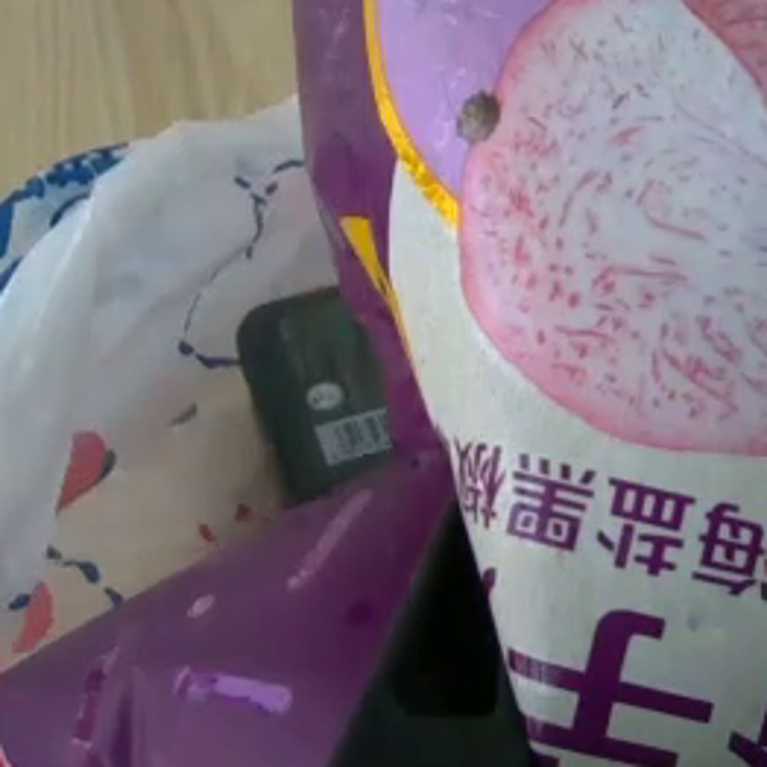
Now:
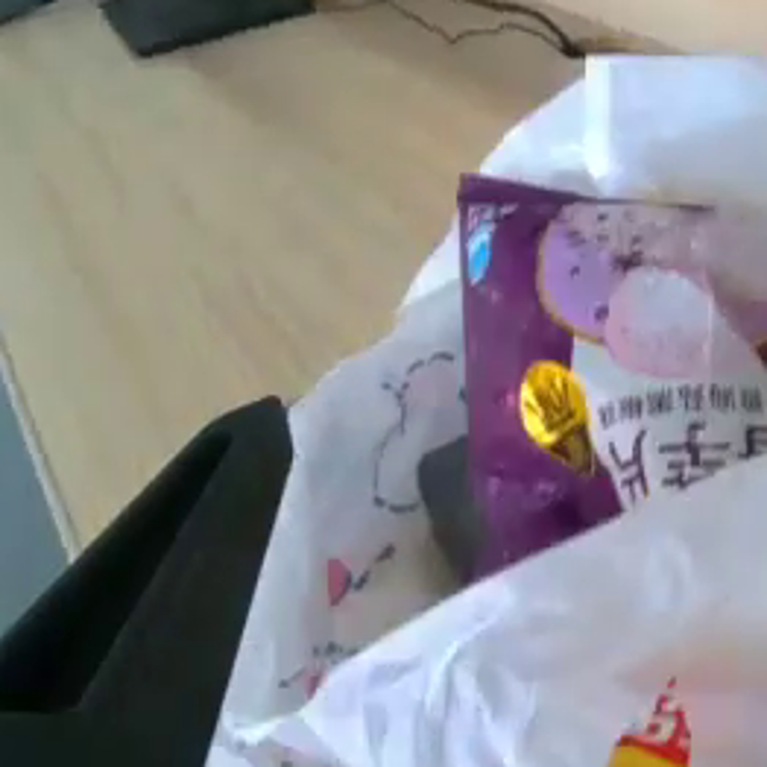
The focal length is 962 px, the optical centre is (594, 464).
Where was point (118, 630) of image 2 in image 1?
on the gripper
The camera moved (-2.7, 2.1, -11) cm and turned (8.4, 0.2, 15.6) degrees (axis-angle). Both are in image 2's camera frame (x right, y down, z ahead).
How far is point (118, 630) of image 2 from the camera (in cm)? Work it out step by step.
Same point in image 1: it moves with the camera, so can't triangulate
Depth ≈ 8.7 cm
